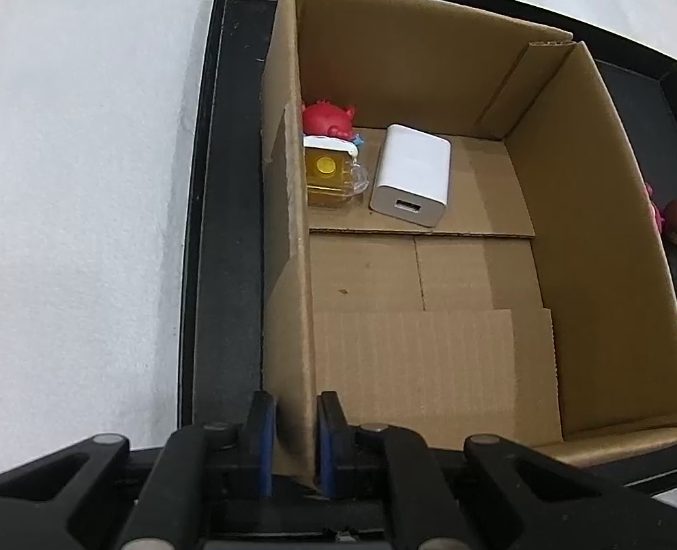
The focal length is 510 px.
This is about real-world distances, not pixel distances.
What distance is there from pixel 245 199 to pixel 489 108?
0.146 metres

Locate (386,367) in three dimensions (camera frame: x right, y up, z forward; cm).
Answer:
(2.3, -4.3, 23.5)

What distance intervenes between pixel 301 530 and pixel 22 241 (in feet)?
0.666

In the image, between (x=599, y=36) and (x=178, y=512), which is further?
(x=599, y=36)

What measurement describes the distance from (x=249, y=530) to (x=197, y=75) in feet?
0.844

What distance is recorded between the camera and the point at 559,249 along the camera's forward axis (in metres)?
0.257

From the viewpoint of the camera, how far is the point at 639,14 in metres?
0.437

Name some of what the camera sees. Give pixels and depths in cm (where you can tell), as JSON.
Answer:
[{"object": "white charger", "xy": [411, 176], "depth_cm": 25.0}, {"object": "black tray", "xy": [201, 210]}, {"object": "red toy", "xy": [325, 118], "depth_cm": 25.1}, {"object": "yellow cup toy", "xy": [329, 170], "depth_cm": 24.1}, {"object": "open cardboard box", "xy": [602, 210], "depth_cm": 22.1}]

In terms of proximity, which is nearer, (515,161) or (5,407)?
(5,407)

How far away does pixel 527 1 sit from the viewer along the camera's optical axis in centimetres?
39.5

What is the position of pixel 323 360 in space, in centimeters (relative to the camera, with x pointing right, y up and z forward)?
(-0.7, -3.9, 23.1)

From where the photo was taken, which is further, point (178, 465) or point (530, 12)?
point (530, 12)

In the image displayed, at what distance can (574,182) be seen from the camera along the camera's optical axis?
0.239 meters

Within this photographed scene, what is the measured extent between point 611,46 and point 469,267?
0.281 m

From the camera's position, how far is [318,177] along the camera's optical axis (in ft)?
0.783

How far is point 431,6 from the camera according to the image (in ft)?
0.683

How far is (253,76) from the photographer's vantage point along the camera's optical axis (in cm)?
29.6

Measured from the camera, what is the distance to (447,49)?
230 millimetres
